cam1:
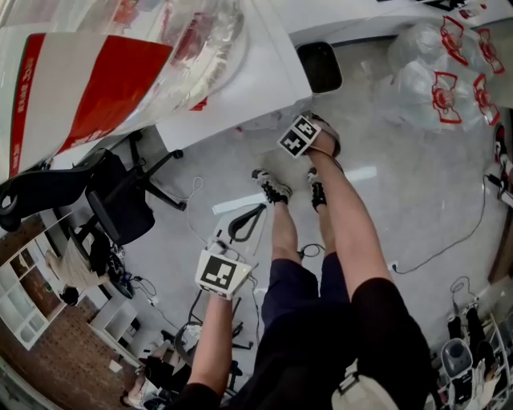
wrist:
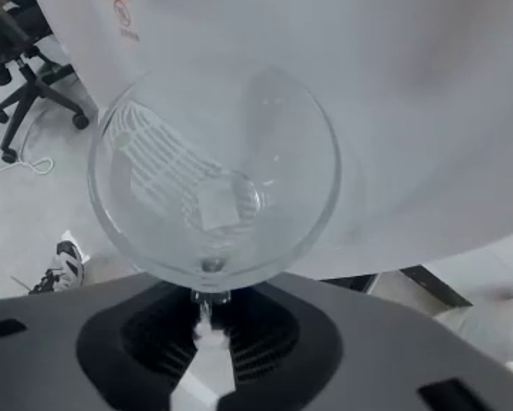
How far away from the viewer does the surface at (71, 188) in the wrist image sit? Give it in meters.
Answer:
approximately 0.603 m
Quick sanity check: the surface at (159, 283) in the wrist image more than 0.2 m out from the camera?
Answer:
no
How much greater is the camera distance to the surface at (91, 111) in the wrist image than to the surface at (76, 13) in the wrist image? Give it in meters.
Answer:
approximately 0.614 m
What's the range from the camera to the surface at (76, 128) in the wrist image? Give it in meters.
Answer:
approximately 0.665 m
